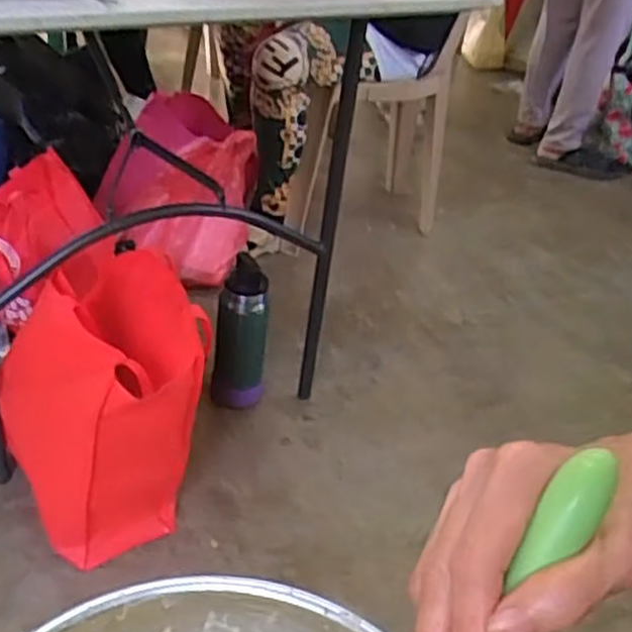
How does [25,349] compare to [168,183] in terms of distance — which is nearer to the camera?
[25,349]

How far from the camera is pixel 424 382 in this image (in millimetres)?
1614

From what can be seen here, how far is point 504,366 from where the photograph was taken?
1720mm

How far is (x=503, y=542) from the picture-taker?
10.72 inches

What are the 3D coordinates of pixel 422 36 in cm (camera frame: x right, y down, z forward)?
(22.6, -59.7, 173.4)

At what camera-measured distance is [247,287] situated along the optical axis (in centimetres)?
132.3

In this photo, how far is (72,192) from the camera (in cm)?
153.5

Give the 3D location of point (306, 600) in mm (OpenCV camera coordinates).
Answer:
(-5, 143, 379)

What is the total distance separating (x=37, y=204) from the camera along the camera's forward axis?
4.971ft

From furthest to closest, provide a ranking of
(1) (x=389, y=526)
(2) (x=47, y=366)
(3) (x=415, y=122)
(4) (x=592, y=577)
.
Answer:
(3) (x=415, y=122) > (1) (x=389, y=526) > (2) (x=47, y=366) > (4) (x=592, y=577)

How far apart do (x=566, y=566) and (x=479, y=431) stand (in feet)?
4.16

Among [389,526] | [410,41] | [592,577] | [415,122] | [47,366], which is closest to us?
[592,577]

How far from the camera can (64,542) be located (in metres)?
1.11

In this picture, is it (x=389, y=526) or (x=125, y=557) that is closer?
(x=125, y=557)

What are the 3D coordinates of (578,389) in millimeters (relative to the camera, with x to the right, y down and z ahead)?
(575, 164, 1730)

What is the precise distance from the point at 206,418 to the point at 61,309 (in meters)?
0.44

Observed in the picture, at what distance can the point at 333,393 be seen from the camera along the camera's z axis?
1541mm

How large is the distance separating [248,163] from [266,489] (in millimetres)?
842

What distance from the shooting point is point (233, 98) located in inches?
90.88

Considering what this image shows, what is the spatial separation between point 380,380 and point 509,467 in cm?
131.7

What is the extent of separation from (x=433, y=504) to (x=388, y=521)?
0.09m

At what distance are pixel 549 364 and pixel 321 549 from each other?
2.605 ft
